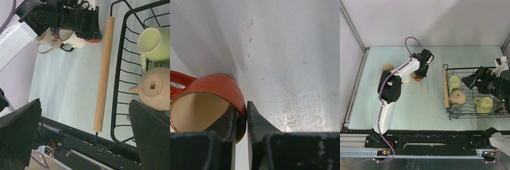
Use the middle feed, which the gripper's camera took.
Operator: How far must the arm move sideways so the gripper is aligned with the orange-red cup at (212, 88)?
Robot: Left 0.9 inches
